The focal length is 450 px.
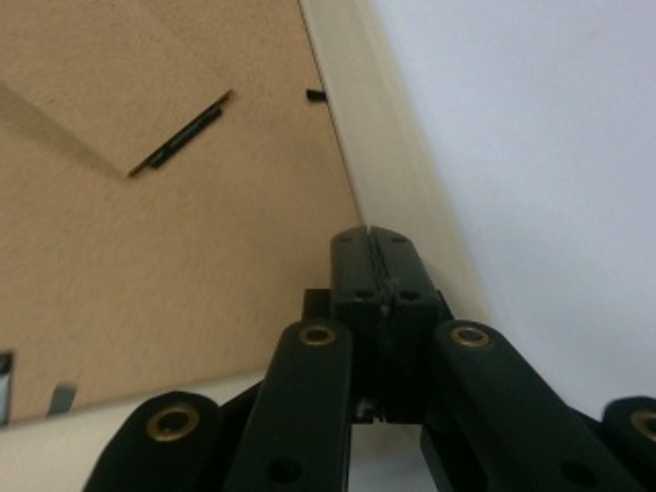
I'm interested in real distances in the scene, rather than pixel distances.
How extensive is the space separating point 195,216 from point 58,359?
0.166 feet

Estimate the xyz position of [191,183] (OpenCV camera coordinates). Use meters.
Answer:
(-0.042, -0.019, 0.136)

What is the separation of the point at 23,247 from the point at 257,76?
0.095m

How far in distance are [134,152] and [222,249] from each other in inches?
1.69

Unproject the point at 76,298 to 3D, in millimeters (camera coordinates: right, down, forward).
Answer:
(-64, 13, 113)

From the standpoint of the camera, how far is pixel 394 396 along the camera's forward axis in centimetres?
8.1

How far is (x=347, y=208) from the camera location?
137 millimetres

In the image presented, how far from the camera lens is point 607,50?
0.171m

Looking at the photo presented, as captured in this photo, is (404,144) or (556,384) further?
(404,144)

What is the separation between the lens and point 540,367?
0.122 meters

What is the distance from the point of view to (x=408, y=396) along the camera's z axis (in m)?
0.080

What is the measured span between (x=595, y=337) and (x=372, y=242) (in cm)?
7.4

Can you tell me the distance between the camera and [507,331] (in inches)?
4.95

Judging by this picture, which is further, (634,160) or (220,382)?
(634,160)

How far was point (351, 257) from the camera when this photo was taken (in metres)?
0.094

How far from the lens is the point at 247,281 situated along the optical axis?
0.394 ft

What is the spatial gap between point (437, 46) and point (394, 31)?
1.8cm

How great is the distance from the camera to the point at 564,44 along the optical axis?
171 millimetres

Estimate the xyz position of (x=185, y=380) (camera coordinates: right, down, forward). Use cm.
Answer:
(-3.4, 3.2, 10.6)

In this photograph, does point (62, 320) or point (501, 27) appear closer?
point (62, 320)

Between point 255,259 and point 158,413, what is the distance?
0.067m

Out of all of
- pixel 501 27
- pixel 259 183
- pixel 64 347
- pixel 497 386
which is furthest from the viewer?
pixel 501 27

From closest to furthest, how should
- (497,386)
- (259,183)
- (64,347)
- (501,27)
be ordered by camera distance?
(497,386) < (64,347) < (259,183) < (501,27)
